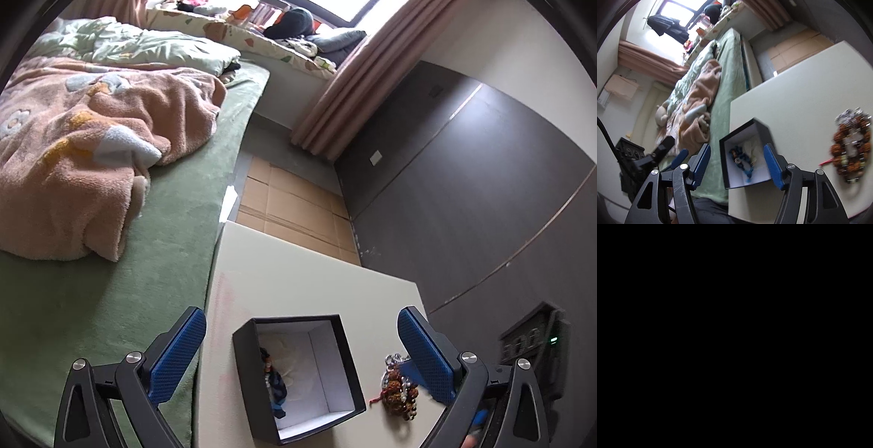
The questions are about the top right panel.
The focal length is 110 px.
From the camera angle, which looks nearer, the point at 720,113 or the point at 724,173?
the point at 724,173

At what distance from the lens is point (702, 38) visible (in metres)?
1.301

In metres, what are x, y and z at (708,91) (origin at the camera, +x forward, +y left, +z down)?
(0.478, 0.134, -0.129)

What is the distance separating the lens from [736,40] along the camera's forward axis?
826 mm

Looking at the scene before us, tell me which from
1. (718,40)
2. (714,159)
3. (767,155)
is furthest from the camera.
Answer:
(718,40)

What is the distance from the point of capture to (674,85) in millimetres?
2002

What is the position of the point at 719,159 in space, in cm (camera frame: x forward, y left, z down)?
(30.3, 5.1, 12.4)

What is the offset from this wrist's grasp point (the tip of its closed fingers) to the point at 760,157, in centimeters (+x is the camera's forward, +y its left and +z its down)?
(7.7, -4.9, 4.5)

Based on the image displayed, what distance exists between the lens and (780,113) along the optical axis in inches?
8.54

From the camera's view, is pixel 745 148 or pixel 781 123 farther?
pixel 745 148

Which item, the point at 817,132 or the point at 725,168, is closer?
the point at 817,132

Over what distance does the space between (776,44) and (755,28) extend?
0.539 metres

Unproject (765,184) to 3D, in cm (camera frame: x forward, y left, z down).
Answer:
(17.6, -5.8, 13.1)

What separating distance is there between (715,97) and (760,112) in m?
0.282

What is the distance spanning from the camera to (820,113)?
0.488 feet

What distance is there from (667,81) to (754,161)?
2435 mm

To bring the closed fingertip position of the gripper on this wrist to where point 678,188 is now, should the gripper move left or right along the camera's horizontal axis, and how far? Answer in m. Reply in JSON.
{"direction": "left", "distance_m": 0.039}

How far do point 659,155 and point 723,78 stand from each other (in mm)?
470

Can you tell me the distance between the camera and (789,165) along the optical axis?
0.070 meters

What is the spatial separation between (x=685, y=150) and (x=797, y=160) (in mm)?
239

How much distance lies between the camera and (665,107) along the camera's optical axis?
1347mm

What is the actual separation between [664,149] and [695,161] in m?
0.065

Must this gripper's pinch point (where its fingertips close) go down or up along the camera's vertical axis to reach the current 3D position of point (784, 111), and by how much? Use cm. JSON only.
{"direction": "up", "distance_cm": 5.3}

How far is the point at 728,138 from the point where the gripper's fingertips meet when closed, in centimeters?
10.3

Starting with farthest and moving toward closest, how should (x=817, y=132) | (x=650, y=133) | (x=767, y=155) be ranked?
(x=650, y=133) → (x=817, y=132) → (x=767, y=155)

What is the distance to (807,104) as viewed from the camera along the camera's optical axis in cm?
17.5

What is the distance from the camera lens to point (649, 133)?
1.527 m
